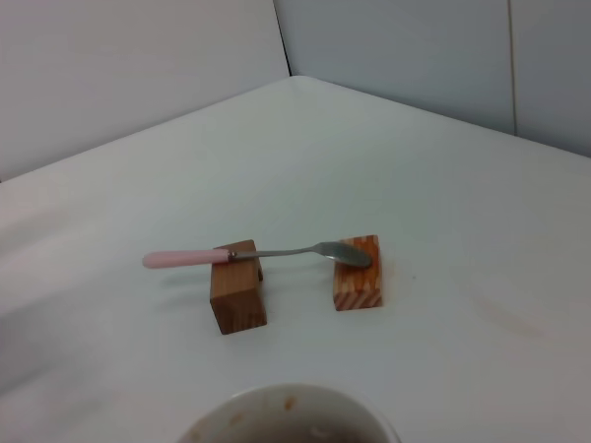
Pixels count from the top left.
### How far back from the lens is pixel (424, 224) (centimetres)? Digits only.
44.1

### Now find how far pixel (141, 425) is from pixel (46, 213). [centimetres] Digits only.
34.6

### Which is the more faraway one, pixel (50, 429) or pixel (295, 80)?
pixel (295, 80)

### From this vantage point, how far off is pixel (333, 104) (centimetres)? Digits only.
71.1

### Okay, pixel (46, 213) versus pixel (141, 425): which one's closer to the camera?
pixel (141, 425)

### What's the distance from my viewpoint to pixel (107, 259) (centimetres)? Digits only.
49.9

### How long would a straight line from pixel (295, 80) to pixel (50, 429) be (centimetres)? Digits only.
59.6

